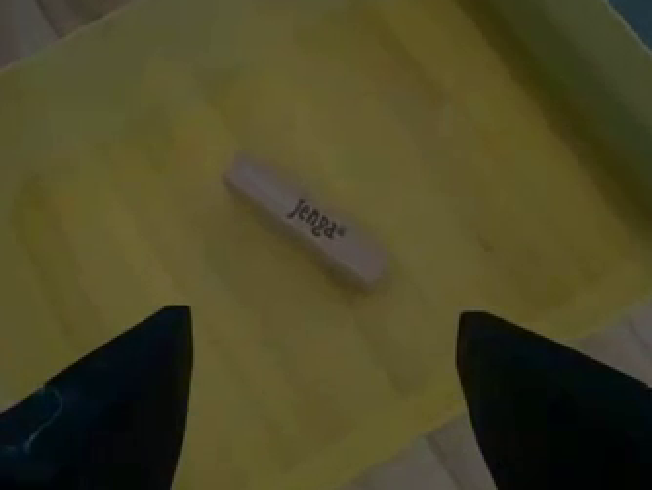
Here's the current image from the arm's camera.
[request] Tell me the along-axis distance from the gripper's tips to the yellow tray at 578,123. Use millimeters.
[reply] Roughly 178 millimeters ahead of the tips.
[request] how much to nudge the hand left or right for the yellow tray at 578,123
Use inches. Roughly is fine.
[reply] For the yellow tray at 578,123: 5 inches to the right.
